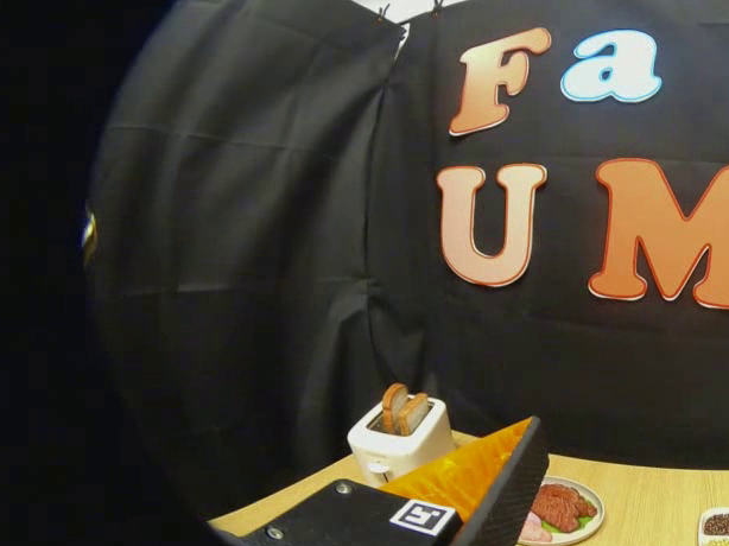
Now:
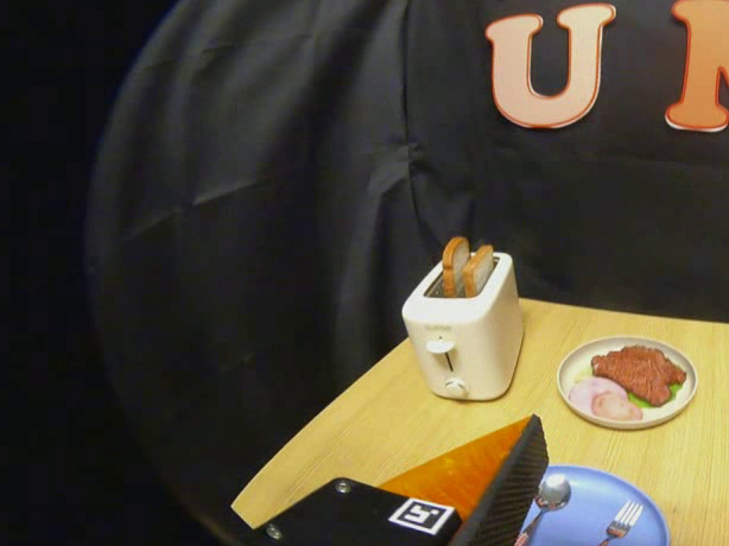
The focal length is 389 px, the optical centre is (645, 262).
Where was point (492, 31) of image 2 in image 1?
[442, 179]
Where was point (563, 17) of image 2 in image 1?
[502, 174]
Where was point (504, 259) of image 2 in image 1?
[437, 404]
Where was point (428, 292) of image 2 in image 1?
[369, 425]
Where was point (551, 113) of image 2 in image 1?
[490, 272]
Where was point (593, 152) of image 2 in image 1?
[527, 312]
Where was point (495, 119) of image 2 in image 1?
[443, 269]
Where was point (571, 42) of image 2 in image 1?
[508, 202]
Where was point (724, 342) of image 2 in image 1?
[640, 487]
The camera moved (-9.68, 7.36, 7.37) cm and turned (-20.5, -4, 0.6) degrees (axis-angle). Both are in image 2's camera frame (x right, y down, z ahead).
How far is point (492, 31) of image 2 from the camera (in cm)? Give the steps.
Same point in image 1: (442, 179)
Lens distortion: too large to triangulate
Depth by eye ~ 65.8 cm
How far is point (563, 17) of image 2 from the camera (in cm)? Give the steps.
Same point in image 1: (502, 174)
Lens distortion: too large to triangulate
Depth by eye ~ 61.7 cm
